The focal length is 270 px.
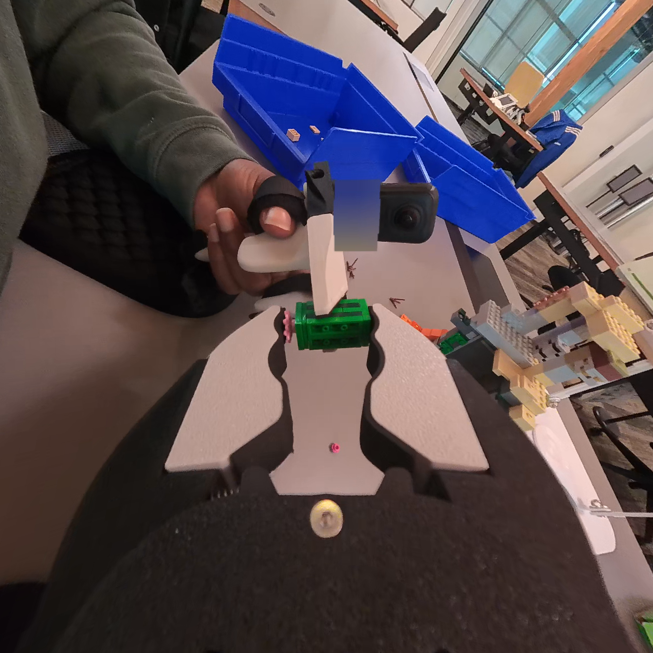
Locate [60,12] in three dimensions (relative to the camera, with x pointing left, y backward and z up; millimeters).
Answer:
(206, -212, 243)

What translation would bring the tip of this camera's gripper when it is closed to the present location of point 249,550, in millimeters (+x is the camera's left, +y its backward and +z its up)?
(13, 98, -46)

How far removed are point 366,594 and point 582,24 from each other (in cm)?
714.8

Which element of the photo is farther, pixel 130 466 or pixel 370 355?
pixel 370 355

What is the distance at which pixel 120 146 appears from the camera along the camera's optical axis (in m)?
0.238

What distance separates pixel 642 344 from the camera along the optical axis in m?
0.300

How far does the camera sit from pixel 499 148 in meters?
2.934

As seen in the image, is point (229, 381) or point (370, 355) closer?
point (229, 381)

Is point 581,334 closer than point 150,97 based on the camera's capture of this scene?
No

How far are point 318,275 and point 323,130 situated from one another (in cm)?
58.2

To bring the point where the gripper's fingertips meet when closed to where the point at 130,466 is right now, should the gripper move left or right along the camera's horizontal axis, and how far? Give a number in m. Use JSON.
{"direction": "left", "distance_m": 0.044}

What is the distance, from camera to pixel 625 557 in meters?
0.348

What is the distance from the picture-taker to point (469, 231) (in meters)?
0.674

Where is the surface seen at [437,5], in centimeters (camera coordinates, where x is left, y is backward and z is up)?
(-177.9, -440.2, 516.2)

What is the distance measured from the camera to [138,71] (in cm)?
23.7

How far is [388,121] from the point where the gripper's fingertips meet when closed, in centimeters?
56.4

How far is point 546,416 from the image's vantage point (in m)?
0.414

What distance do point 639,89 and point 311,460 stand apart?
602.7 cm

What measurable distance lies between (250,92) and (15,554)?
22.58 inches

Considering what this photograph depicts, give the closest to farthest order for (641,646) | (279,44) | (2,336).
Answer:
(2,336) < (641,646) < (279,44)

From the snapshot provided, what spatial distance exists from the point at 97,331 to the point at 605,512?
0.552m

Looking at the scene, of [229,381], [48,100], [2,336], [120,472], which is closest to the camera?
[120,472]

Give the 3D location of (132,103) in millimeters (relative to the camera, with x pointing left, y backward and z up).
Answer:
(163, -230, 187)

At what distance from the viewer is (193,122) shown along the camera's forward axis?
0.227 m

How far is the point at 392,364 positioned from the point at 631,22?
5.161 m

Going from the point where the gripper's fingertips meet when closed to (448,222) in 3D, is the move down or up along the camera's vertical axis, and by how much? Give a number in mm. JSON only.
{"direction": "up", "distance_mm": 238}

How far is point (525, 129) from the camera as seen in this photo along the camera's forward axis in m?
2.846
